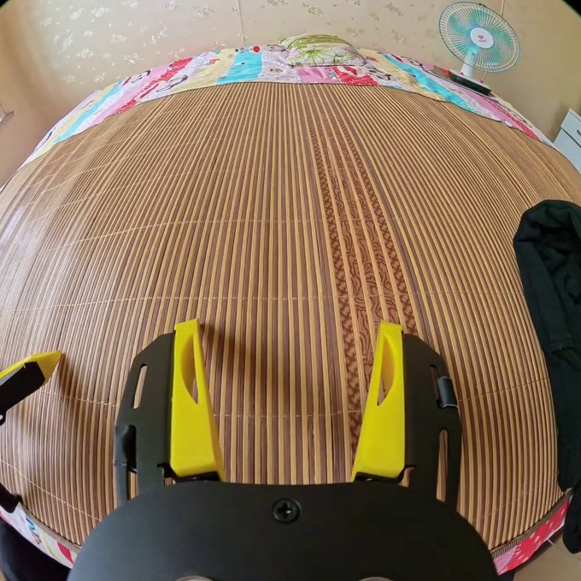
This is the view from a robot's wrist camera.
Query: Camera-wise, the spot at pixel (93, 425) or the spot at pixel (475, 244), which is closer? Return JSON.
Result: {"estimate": "spot at pixel (93, 425)"}
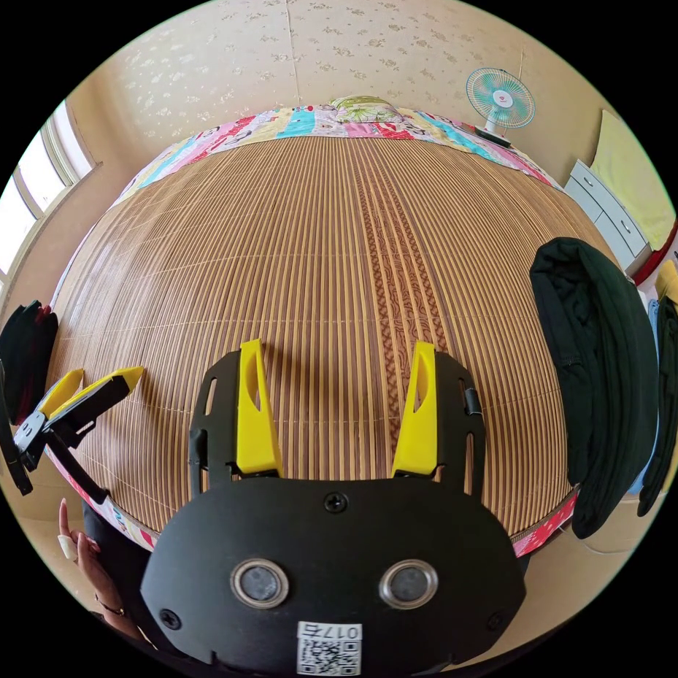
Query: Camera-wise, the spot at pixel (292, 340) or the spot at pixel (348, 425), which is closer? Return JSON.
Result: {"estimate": "spot at pixel (348, 425)"}
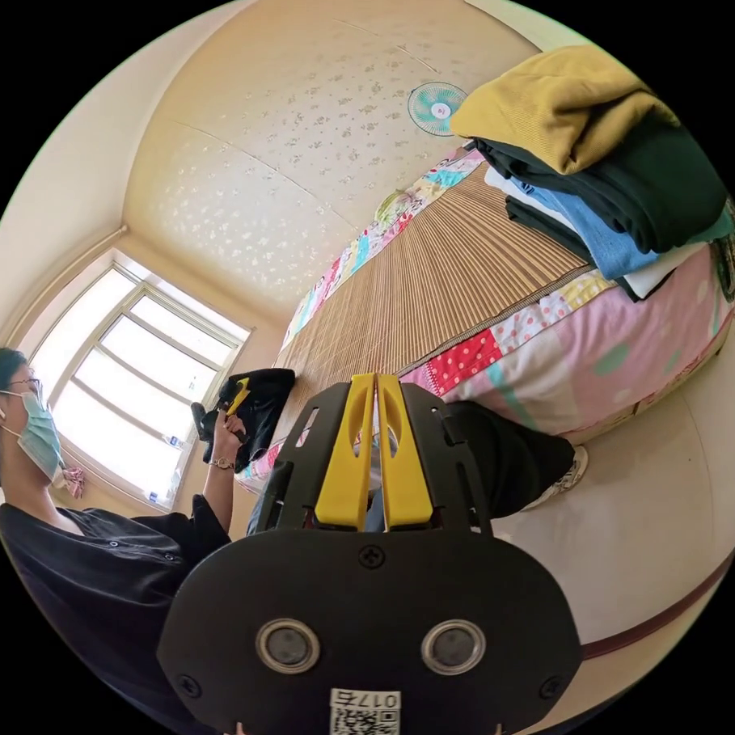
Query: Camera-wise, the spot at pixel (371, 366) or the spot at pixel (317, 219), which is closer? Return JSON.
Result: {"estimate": "spot at pixel (371, 366)"}
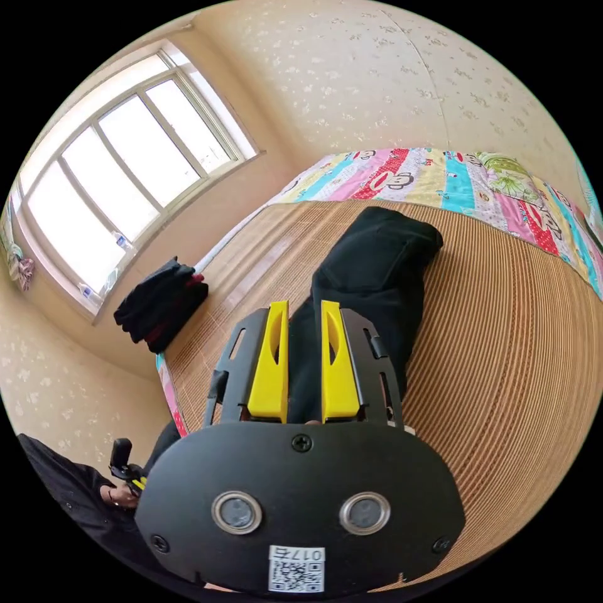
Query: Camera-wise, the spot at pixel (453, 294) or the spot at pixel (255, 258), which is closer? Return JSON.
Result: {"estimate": "spot at pixel (453, 294)"}
